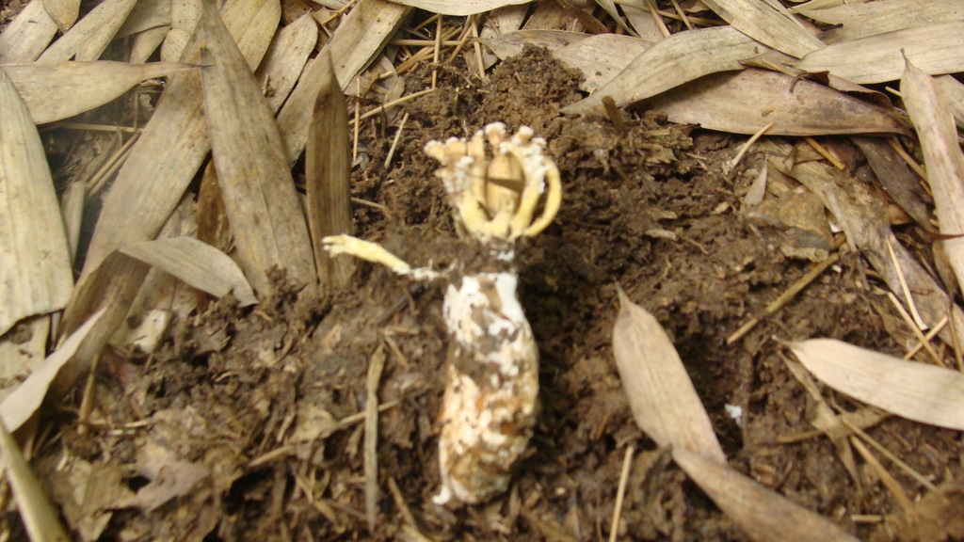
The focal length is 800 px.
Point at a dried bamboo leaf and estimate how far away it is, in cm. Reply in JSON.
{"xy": [773, 106], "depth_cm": 15.8}
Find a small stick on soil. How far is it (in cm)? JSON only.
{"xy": [372, 437], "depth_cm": 12.2}
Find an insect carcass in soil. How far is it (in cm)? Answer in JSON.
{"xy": [483, 305], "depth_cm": 12.0}
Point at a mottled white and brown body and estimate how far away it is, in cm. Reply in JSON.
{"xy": [485, 388], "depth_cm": 11.8}
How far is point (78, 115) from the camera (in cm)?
15.4
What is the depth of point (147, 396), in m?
0.13
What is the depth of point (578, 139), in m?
0.15
